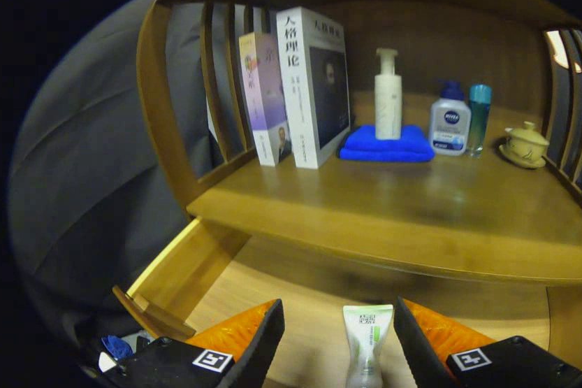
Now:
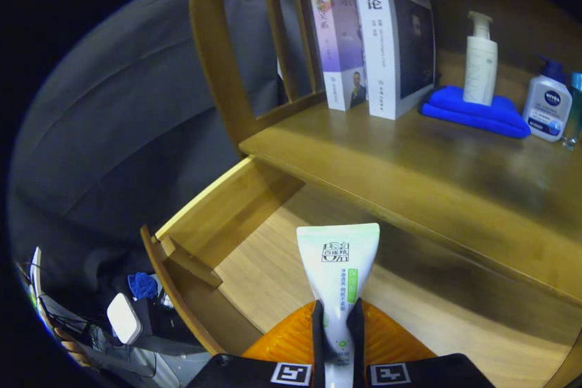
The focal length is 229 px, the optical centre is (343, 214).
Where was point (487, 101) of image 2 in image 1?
[396, 134]
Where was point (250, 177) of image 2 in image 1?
[201, 237]
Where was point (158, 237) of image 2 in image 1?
[131, 295]
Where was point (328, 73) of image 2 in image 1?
[256, 132]
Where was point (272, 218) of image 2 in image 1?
[227, 271]
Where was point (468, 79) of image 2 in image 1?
[378, 117]
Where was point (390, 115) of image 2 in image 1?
[314, 165]
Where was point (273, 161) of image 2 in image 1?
[220, 221]
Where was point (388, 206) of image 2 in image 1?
[326, 243]
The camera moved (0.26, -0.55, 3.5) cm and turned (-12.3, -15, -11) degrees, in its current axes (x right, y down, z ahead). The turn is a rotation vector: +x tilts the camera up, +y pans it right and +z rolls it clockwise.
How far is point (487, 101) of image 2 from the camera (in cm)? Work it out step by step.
Match in image 1: (396, 134)
Lens distortion: too large to triangulate
Depth by eye ≈ 23.1 cm
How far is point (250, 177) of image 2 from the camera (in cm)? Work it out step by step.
Match in image 1: (201, 237)
Lens distortion: too large to triangulate
Depth by eye ≈ 26.1 cm
